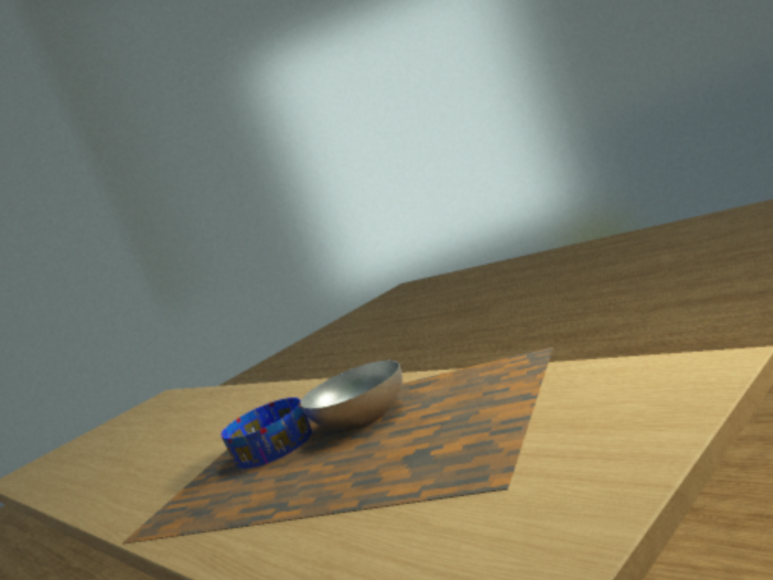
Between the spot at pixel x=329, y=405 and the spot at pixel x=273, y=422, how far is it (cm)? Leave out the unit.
20.1
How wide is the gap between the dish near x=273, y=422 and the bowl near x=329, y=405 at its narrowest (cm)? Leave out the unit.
0.7
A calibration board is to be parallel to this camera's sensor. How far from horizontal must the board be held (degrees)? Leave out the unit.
82
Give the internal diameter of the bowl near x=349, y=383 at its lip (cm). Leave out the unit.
15.0
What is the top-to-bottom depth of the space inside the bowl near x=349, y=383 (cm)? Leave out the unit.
5.0
